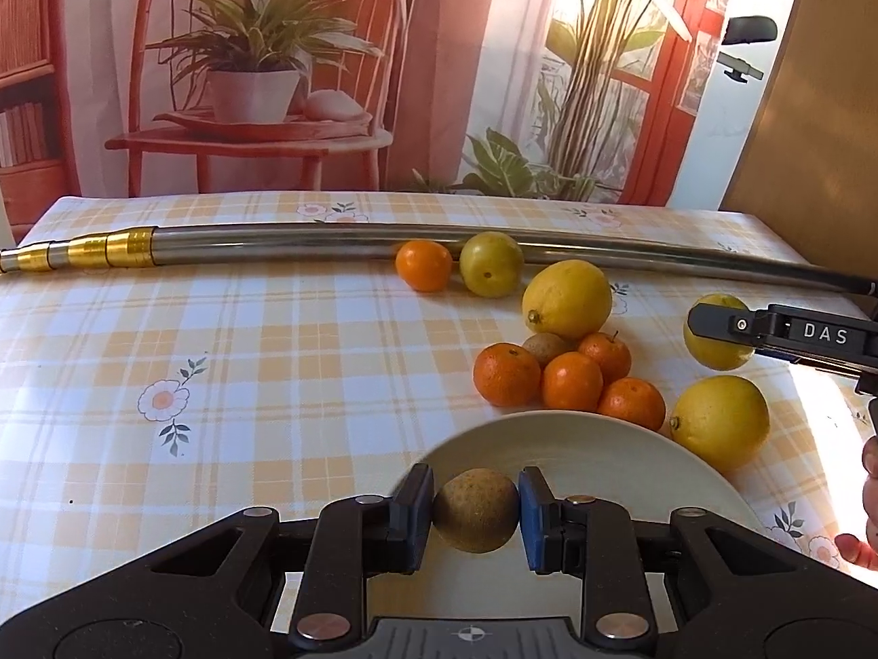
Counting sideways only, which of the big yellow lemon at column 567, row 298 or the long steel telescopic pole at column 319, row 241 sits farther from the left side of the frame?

The big yellow lemon.

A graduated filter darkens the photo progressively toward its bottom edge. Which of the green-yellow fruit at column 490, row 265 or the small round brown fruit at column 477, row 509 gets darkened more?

The small round brown fruit.

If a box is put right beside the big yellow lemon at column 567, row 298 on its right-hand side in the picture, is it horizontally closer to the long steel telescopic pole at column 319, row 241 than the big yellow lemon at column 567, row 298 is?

No.

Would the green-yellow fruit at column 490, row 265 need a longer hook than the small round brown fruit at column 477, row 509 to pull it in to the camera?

Yes.

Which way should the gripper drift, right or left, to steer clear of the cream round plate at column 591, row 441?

Left.

